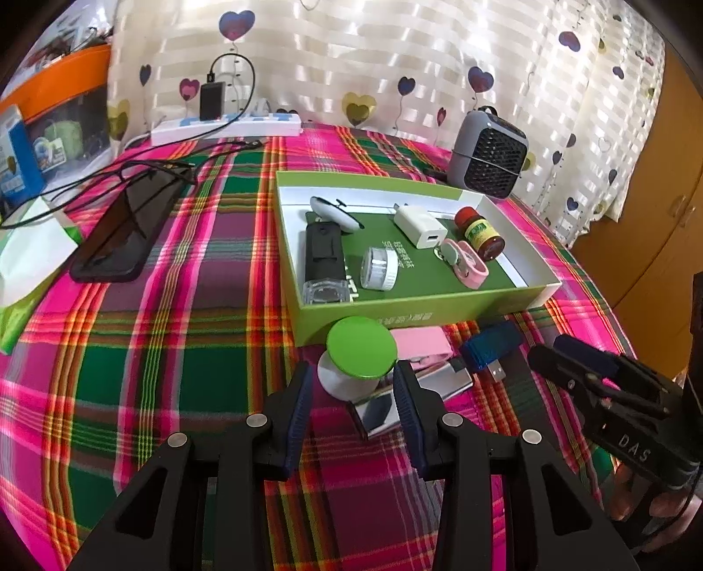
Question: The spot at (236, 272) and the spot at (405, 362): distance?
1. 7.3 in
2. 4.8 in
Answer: 2

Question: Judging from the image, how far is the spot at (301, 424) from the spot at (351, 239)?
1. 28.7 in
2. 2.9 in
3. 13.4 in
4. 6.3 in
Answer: 4

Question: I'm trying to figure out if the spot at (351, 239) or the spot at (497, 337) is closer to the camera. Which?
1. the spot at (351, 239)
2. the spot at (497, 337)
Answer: 2

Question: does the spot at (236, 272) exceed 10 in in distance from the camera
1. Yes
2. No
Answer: 2

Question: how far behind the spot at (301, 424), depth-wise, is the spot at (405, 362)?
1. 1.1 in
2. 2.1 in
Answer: 1

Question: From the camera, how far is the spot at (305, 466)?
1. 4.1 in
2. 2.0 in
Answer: 1

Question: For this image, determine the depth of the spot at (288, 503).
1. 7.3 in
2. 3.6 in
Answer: 2

